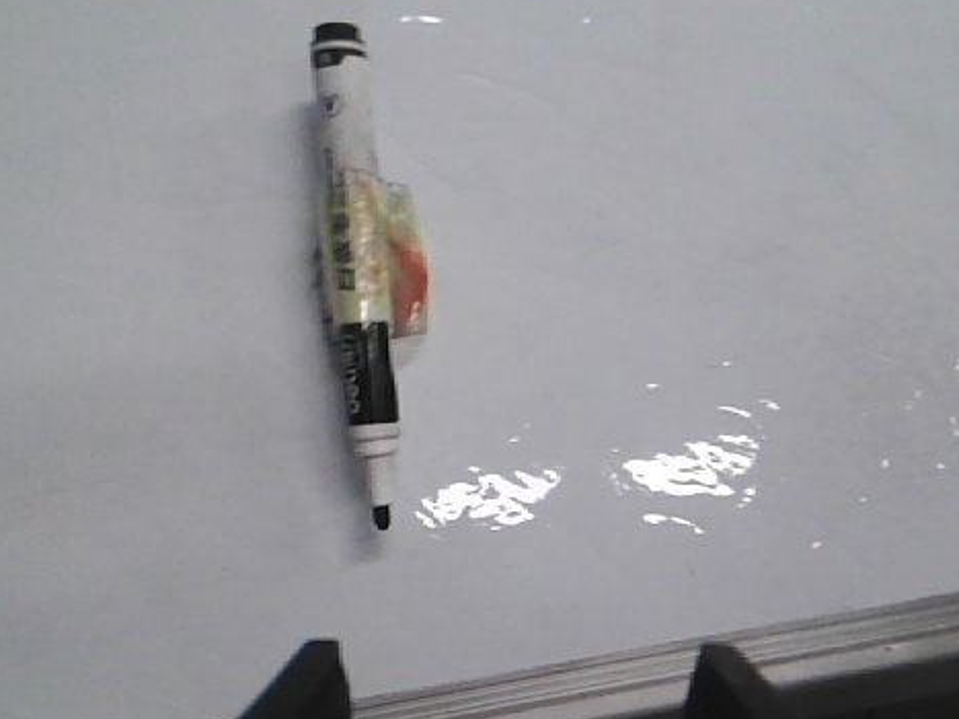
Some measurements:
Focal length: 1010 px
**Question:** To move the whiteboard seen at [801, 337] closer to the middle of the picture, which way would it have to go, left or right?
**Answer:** Left.

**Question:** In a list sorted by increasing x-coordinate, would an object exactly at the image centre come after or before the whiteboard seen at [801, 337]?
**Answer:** Before.

